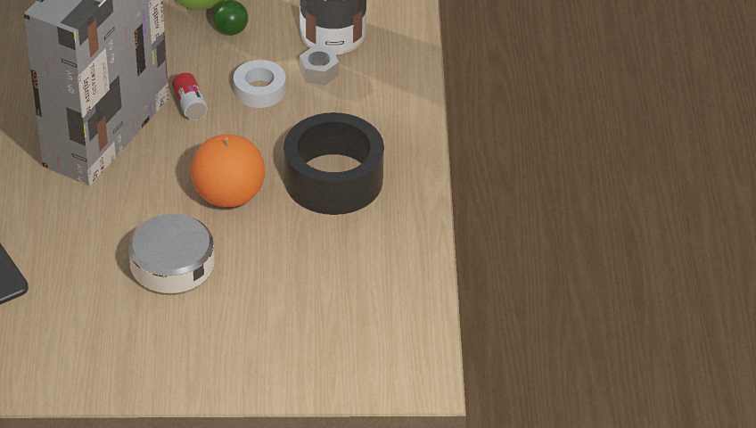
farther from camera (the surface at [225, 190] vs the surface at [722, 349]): The surface at [722, 349].
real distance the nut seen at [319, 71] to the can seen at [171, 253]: 1.1 feet.
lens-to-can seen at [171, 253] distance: 7.1 feet.
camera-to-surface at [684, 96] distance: 11.1 feet.
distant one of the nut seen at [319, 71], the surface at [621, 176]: The surface at [621, 176].
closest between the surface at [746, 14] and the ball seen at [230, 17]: The ball seen at [230, 17].
